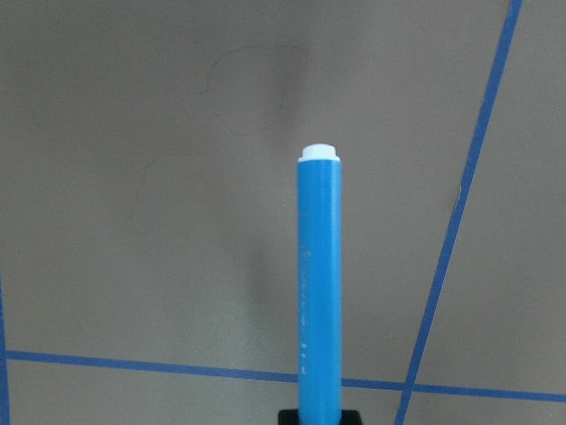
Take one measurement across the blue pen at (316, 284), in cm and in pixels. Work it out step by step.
Real size ≈ 1.4 cm
Edges: (298, 284), (340, 284)
Size in pixels = 340 − 298 = 42 px
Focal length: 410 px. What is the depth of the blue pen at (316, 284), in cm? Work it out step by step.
Distance from the camera = focal length × real size / size in pixels = 410 × 1.4 / 42 = 13.7 cm
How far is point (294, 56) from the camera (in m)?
0.323
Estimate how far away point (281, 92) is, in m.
0.331
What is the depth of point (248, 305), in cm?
38.8
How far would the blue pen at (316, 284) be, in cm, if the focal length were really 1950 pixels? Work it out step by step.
Distance from the camera = focal length × real size / size in pixels = 1950 × 1.4 / 42 = 65.0 cm
